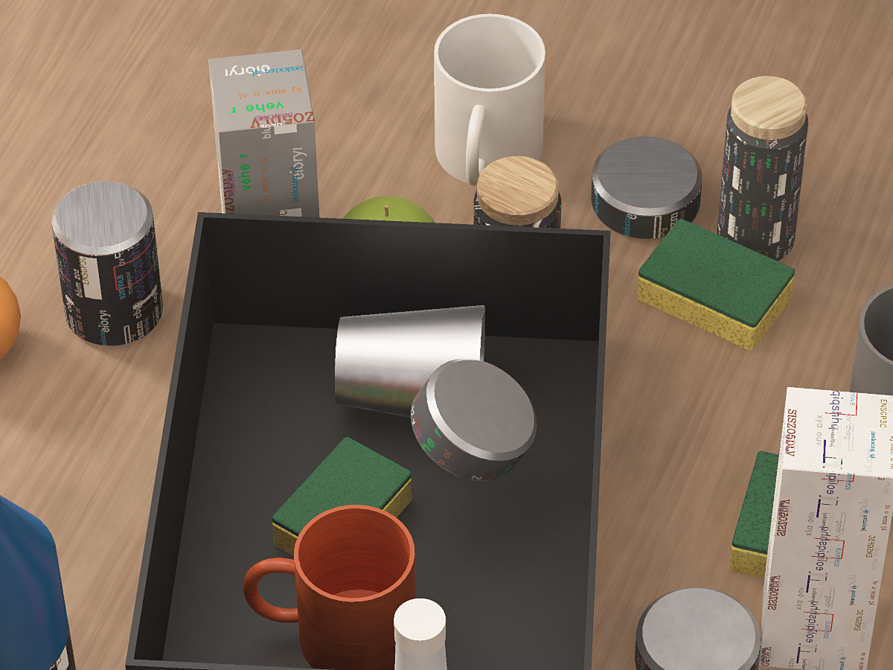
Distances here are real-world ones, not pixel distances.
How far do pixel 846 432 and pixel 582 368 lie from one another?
358 millimetres

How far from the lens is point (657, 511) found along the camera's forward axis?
227.3 centimetres

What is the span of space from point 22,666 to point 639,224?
677mm

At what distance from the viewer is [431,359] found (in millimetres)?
2260

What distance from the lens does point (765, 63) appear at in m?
2.571

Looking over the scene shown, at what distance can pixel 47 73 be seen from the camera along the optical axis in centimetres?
256.8

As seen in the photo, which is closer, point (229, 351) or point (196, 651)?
point (196, 651)

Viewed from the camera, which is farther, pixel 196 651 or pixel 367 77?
pixel 367 77

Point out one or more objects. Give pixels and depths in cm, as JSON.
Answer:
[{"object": "box", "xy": [264, 135], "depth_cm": 226.9}, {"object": "jar", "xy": [763, 165], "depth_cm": 233.7}]

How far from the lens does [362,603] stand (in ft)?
6.892

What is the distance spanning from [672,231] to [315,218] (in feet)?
0.945

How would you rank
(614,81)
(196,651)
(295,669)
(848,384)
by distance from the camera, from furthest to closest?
(614,81), (848,384), (196,651), (295,669)

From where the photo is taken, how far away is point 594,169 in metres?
2.449

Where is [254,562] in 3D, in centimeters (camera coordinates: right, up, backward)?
(-13.6, -16.1, -224.1)

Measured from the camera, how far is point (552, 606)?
2.215m

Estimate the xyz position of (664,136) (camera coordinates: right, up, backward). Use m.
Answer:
(0.174, 0.158, -2.518)

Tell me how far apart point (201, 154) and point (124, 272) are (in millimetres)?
220

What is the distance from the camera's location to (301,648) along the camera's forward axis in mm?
2187
